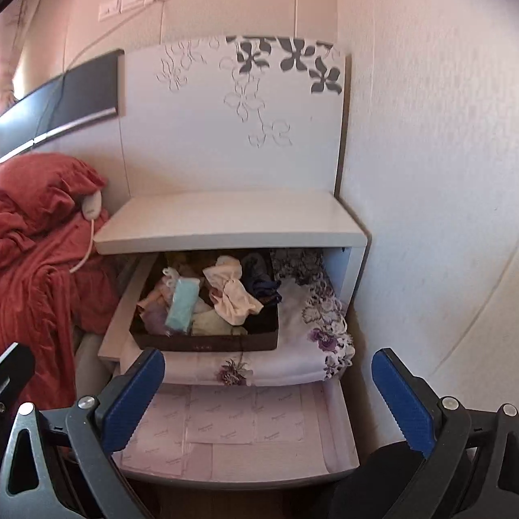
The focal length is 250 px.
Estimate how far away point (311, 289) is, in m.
0.588
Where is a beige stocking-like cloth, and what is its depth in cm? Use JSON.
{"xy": [236, 304], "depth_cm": 42.6}
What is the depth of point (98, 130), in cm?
43.4
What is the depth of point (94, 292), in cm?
44.4
